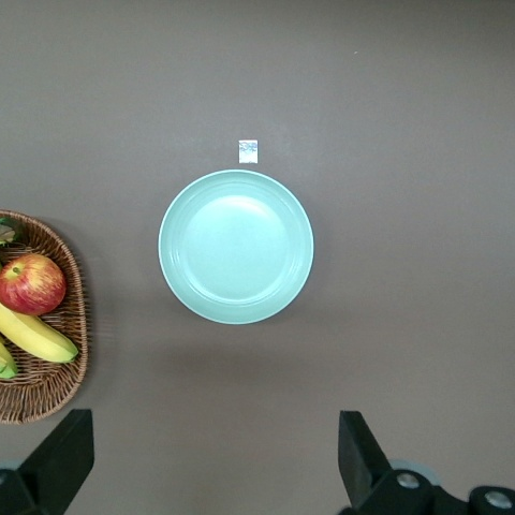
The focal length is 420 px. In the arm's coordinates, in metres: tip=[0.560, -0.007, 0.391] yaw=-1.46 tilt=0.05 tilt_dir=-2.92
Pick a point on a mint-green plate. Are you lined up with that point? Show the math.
Mint-green plate: pixel (236, 241)
Spot straight below the gripper: (234, 268)
Offset right in the picture ≈ 0.004 m
Offset up in the picture ≈ 0.035 m
Picture right, in the arm's axes = (cos(yaw), sin(yaw)) = (cos(-1.46), sin(-1.46)) = (0.111, -0.994)
Picture up, in the arm's axes = (-sin(yaw), cos(yaw)) = (0.994, 0.111)
Move = offset right × picture right + offset up × picture up = 0.004 × (0.111, -0.994) + 0.035 × (0.994, 0.111) = (0.035, 0.000) m
Target = tip + move = (0.560, -0.007) + (0.035, 0.000) = (0.595, -0.007) m
Length of the move = √(0.035² + 0.000²) = 0.035 m
Lined up (within 0.02 m)? 0.035 ≥ 0.02, so no
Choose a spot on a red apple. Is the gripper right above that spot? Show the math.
Red apple: pixel (29, 283)
Spot straight below the gripper: (234, 268)
Offset right in the picture ≈ -0.239 m
Offset up in the picture ≈ -0.004 m
Picture right, in the arm's axes = (cos(yaw), sin(yaw)) = (cos(-1.46), sin(-1.46)) = (0.111, -0.994)
Picture up, in the arm's axes = (-sin(yaw), cos(yaw)) = (0.994, 0.111)
Move = offset right × picture right + offset up × picture up = -0.239 × (0.111, -0.994) + (-0.004) × (0.994, 0.111) = (-0.031, 0.237) m
Target = tip + move = (0.560, -0.007) + (-0.031, 0.237) = (0.529, 0.230) m
Length of the move = √((-0.031)² + 0.237²) = 0.239 m
Lined up (within 0.02 m)? 0.239 ≥ 0.02, so no
